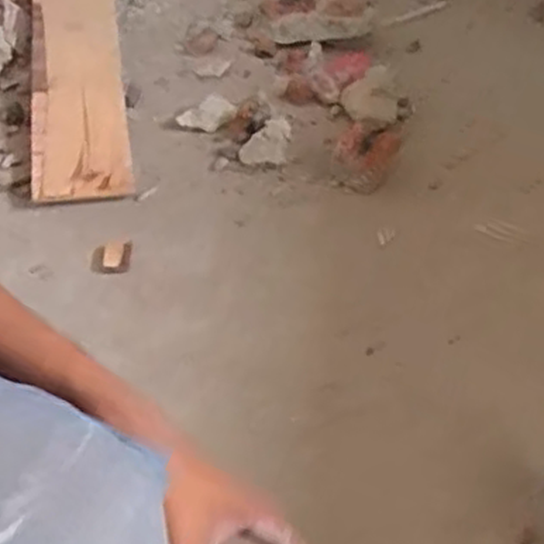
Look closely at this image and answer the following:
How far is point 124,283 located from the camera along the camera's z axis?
0.765m

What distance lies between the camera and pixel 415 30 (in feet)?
3.534

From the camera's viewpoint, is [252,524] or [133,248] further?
[133,248]

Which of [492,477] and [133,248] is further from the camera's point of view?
[133,248]

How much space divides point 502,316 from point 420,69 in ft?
1.437

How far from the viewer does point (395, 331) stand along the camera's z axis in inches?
28.47

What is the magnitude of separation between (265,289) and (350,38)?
1.334ft

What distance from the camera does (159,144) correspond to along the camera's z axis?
917mm

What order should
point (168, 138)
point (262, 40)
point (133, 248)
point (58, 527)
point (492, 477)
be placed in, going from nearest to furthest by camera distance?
point (58, 527) → point (492, 477) → point (133, 248) → point (168, 138) → point (262, 40)

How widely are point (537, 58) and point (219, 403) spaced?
2.307ft

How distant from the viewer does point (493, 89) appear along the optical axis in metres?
1.067

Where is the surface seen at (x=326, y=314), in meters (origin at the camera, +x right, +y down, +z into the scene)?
(0.052, 0.040, 0.734)

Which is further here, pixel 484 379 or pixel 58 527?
pixel 484 379

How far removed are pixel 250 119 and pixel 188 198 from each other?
4.87 inches

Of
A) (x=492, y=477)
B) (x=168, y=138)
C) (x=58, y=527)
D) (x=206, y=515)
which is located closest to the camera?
(x=58, y=527)

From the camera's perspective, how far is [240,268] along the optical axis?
2.523ft

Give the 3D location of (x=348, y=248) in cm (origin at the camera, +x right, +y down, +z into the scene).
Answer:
(7.8, -2.3, 78.8)

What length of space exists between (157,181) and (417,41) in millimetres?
418

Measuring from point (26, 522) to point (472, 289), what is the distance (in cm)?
54.7

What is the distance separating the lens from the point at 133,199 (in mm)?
844

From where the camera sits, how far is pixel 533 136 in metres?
1.012

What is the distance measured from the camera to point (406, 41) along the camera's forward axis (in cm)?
104.8

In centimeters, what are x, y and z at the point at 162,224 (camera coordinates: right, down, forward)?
(-10.9, -4.8, 82.0)
